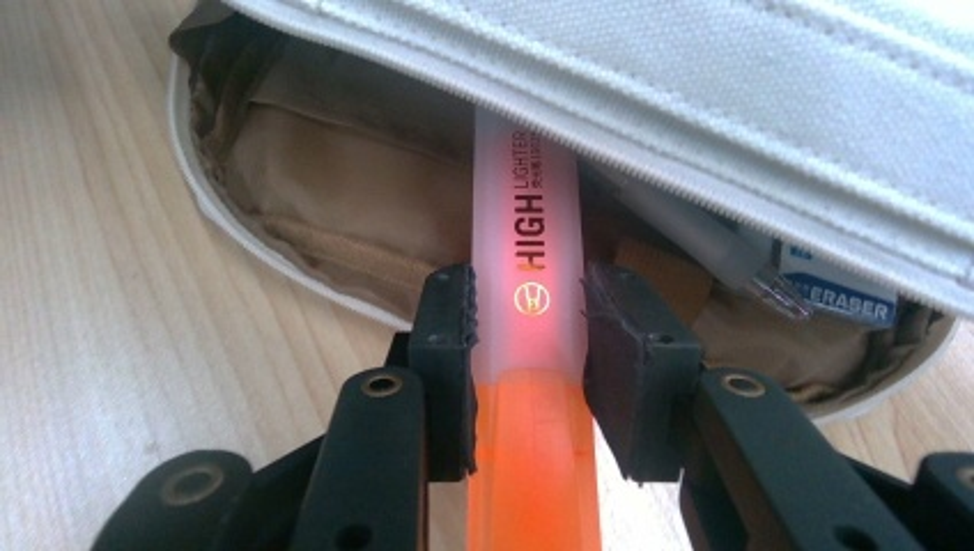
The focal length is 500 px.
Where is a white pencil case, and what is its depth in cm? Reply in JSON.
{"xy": [713, 104], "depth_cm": 7.8}
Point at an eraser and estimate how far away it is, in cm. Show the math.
Position in the image: (844, 301)
Endpoints: (780, 263), (894, 317)
Size in the image = sqrt((894 - 780)^2 + (317 - 263)^2) = 126 px
Real size ≈ 3.3 cm
Distance = focal length * real size / size in the image = 500 * 3.3 / 126 = 13.1 cm
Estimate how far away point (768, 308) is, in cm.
13.6
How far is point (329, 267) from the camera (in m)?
0.13
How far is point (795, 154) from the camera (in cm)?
7.7
